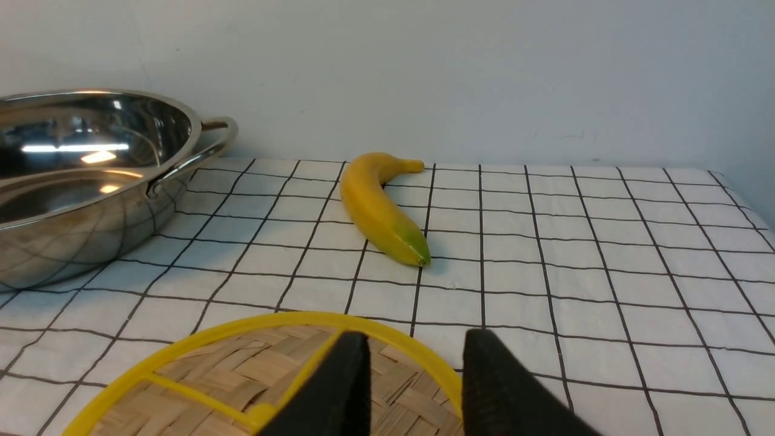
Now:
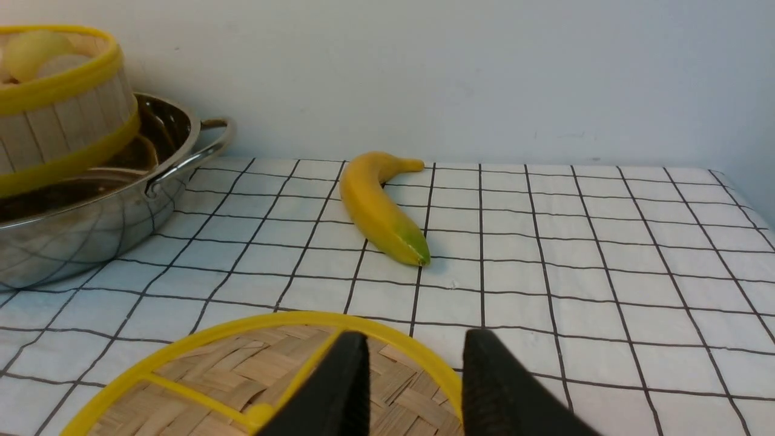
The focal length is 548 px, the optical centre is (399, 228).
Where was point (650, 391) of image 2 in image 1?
[650, 391]
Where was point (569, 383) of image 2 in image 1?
[569, 383]
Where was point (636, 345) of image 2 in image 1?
[635, 345]
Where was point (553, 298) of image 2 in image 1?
[553, 298]
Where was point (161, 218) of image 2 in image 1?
[163, 218]
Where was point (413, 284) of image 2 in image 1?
[413, 285]
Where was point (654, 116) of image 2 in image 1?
[654, 117]
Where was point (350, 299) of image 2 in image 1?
[350, 299]
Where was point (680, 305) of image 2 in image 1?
[680, 305]
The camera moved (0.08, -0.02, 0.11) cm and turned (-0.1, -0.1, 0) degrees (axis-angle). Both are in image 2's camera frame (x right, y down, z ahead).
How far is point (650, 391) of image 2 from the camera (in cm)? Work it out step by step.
Same point in image 1: (650, 391)
Lens distortion: small
With the camera's turn undone = (650, 391) rotated by (0.1, 0.1, 0) degrees = (651, 390)
Parallax in x = 651 - 650 = 1 px, too small to triangulate
Estimated depth: about 32.1 cm
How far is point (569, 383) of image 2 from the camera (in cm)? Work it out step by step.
Same point in image 1: (569, 383)
Lens distortion: small
With the camera's turn undone = (569, 383) rotated by (0.1, 0.1, 0) degrees = (570, 382)
Parallax in x = 570 - 569 = 1 px, too small to triangulate
Estimated depth: about 32.7 cm
